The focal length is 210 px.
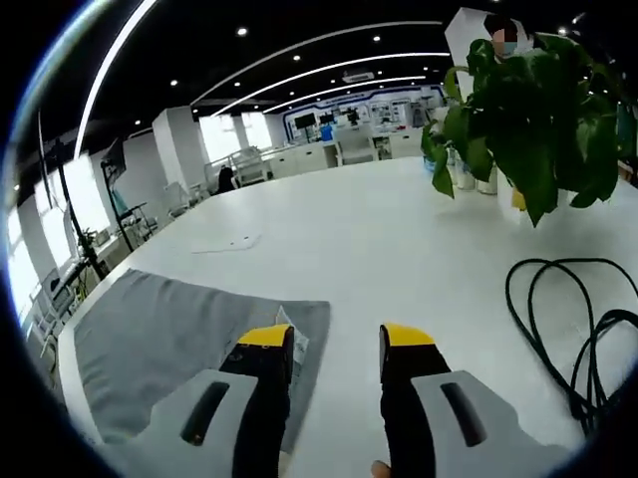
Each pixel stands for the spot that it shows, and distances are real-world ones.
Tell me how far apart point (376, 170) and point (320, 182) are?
192 millimetres

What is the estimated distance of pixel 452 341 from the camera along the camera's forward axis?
5.46 inches

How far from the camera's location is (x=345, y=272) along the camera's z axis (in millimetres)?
260

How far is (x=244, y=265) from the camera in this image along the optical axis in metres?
0.326

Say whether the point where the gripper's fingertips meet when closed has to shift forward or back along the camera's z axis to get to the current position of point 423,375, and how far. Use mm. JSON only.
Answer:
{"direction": "back", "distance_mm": 69}

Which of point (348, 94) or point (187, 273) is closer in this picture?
point (187, 273)

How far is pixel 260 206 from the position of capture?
2.024 feet

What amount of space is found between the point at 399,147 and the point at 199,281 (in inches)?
96.45

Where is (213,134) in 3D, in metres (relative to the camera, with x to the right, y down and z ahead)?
(-3.188, -2.656, 4.717)

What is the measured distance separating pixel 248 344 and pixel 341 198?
447 mm

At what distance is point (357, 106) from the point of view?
5186 mm

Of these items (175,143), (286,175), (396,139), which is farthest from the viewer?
(175,143)

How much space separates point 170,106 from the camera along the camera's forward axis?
9.969 ft

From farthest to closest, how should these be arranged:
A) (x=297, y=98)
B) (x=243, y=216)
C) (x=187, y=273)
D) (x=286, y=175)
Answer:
1. (x=297, y=98)
2. (x=286, y=175)
3. (x=243, y=216)
4. (x=187, y=273)

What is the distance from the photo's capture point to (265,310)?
22.5cm

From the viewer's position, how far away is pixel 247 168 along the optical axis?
2.729 metres

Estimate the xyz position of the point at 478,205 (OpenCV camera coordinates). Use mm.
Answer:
(277, -48, 321)

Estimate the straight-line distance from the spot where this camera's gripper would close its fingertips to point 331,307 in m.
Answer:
0.088

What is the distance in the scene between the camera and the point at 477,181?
36.0cm

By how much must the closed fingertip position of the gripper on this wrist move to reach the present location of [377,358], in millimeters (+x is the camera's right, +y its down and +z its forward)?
(27, 49, 19)

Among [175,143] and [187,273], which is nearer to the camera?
[187,273]

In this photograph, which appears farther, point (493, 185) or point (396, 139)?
point (396, 139)

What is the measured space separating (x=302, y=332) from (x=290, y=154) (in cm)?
269.8

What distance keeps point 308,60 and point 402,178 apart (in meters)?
4.891

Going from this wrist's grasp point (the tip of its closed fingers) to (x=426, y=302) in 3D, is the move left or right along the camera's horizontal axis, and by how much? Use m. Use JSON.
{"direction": "right", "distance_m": 0.084}

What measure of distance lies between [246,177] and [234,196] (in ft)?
6.958

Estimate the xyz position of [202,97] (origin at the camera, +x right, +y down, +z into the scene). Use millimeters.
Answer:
(-2926, -3099, 3457)
